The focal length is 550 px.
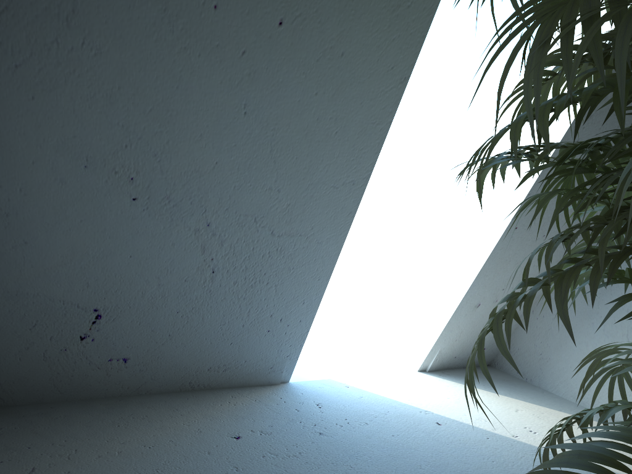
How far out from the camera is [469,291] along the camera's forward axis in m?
2.34

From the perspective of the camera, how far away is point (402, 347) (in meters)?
2.80

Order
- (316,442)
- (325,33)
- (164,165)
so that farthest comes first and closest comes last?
(316,442), (164,165), (325,33)

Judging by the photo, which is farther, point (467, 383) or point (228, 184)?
point (228, 184)

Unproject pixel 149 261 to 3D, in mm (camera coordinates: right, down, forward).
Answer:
(-526, 77, 1731)

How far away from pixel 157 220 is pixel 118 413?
2.66 ft

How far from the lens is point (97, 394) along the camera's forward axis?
2.10m

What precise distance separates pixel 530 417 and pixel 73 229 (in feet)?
5.89

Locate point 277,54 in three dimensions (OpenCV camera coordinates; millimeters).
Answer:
(-98, -464, 1392)

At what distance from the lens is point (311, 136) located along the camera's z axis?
1.59 m

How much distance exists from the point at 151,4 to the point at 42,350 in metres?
1.24

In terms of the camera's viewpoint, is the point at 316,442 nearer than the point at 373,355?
Yes

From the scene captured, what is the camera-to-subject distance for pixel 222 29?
4.31 ft

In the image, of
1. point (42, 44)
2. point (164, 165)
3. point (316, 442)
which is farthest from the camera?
point (316, 442)

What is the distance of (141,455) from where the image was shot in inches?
65.9

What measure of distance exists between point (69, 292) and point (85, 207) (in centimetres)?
35

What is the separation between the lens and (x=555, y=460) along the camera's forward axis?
0.63 m

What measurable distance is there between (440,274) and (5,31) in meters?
1.92

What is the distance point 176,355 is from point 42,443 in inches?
20.7

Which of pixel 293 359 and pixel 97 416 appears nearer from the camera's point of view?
pixel 97 416

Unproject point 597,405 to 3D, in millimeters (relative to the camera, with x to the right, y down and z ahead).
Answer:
(1149, 689, 2233)

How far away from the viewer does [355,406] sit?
2170 millimetres

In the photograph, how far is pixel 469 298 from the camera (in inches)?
93.4
